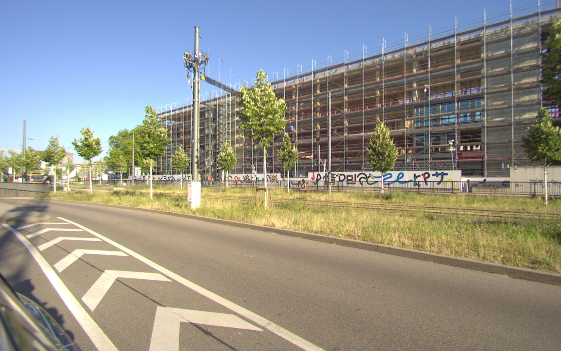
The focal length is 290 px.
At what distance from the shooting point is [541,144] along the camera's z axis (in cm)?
1777

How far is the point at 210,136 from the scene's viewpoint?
2592 inches

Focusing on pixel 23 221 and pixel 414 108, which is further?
pixel 414 108

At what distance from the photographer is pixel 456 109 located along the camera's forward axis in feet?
126

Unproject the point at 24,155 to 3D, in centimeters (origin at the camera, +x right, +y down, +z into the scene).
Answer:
(-3196, -233, 3709)

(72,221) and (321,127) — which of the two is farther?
(321,127)

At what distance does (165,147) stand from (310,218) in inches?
520

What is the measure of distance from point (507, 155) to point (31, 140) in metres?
63.5

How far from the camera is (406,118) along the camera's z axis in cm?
4836

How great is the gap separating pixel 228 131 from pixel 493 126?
4934 centimetres

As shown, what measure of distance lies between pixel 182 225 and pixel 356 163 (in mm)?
41230

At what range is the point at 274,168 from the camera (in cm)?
5602

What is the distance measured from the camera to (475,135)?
43420 millimetres

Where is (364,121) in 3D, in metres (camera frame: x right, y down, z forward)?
(15.49, -9.03, 51.35)

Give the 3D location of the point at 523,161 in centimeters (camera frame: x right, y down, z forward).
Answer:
(2919, -153, 3443)

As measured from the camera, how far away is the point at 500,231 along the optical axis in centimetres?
756

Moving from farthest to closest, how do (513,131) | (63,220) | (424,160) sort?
1. (424,160)
2. (513,131)
3. (63,220)

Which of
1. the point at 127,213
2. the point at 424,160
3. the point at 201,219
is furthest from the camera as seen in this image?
the point at 424,160

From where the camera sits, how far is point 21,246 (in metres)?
6.70

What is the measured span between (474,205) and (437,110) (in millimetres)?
27182

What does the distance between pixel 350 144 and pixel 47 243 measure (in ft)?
164

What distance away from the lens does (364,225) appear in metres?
8.69

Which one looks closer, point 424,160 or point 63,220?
point 63,220
